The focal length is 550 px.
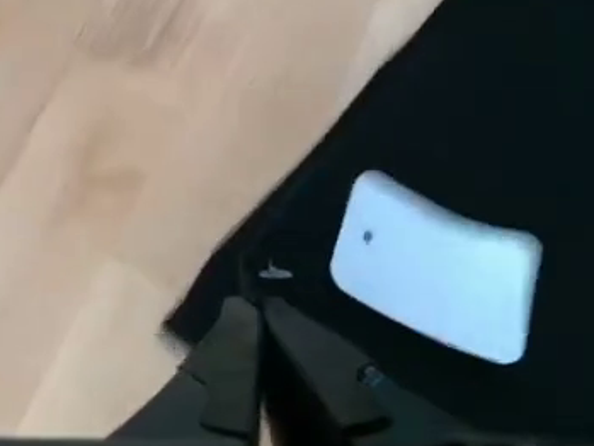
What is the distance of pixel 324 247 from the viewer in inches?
7.37

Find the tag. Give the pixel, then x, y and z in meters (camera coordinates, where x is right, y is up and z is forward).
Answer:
(438,266), at (0.044, -0.014, 0.186)

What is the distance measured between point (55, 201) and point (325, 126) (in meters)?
0.102

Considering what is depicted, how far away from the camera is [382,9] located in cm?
21.4

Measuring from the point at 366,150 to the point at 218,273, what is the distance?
2.60 inches

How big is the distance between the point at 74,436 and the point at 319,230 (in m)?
0.107

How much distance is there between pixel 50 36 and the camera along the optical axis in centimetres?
20.7

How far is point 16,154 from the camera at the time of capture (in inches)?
7.65

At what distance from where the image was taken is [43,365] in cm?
17.7

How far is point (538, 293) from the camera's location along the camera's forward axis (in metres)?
0.187

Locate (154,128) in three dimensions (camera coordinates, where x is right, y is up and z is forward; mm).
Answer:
(-53, 35, 199)

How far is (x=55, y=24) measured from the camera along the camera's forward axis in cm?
20.8

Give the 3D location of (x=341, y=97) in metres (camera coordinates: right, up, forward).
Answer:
(0.015, 0.045, 0.204)

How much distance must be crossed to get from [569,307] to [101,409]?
0.153 metres

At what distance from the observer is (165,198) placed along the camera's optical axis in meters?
0.193
